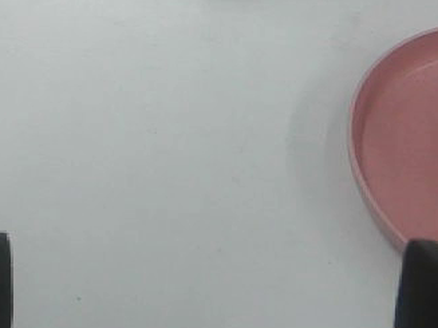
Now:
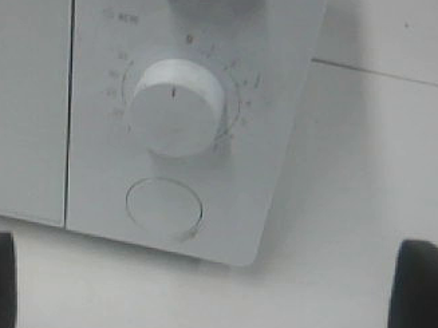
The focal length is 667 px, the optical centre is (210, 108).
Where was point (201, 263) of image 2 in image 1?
out of view
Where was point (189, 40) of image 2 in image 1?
out of view
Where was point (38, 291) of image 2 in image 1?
[125, 2]
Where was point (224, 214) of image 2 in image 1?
out of view
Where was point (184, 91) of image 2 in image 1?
out of view
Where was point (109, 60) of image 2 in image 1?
out of view
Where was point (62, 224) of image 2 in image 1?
out of view
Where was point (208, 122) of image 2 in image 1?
out of view
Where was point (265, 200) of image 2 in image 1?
out of view
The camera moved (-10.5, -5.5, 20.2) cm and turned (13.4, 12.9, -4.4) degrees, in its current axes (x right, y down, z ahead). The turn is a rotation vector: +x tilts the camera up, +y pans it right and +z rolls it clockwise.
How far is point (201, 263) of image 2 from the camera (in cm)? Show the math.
In image 1: out of view, so can't triangulate
Depth ≈ 34.1 cm
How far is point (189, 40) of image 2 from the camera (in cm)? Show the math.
In image 1: out of view, so can't triangulate
Depth ≈ 25.7 cm
